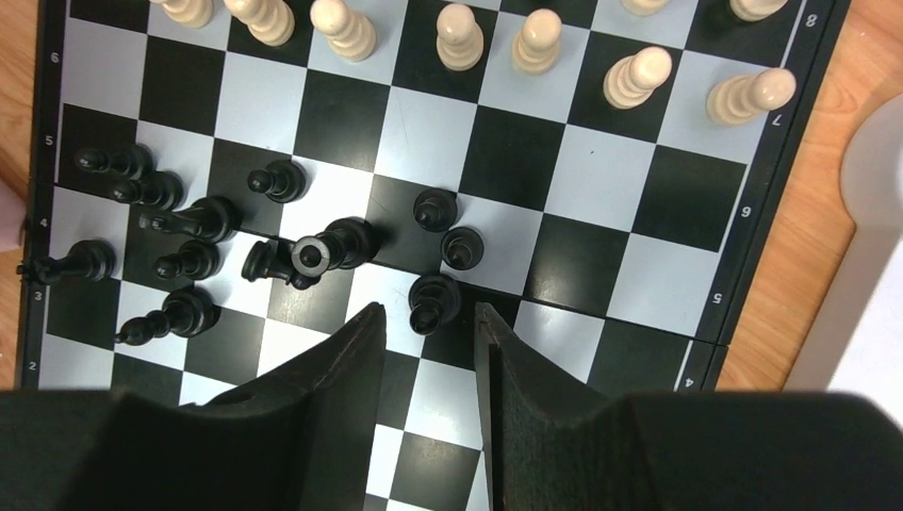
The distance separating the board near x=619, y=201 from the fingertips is 7.8 cm.
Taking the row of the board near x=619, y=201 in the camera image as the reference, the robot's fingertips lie below it.
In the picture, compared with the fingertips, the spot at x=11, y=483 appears lower.
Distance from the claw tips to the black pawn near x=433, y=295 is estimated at 1.3 cm.
